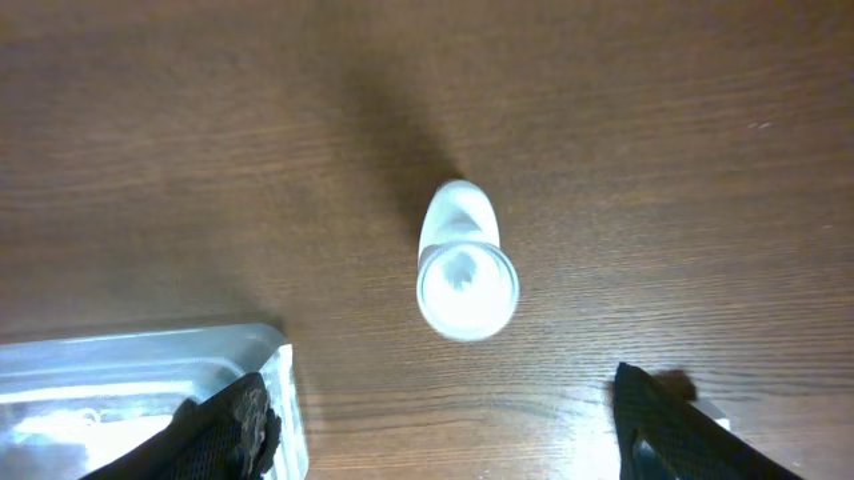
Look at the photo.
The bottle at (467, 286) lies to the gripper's right.
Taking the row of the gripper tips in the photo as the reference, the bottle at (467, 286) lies above it.
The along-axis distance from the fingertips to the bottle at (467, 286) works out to 0.043 metres.
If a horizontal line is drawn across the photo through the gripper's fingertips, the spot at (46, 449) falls below it.
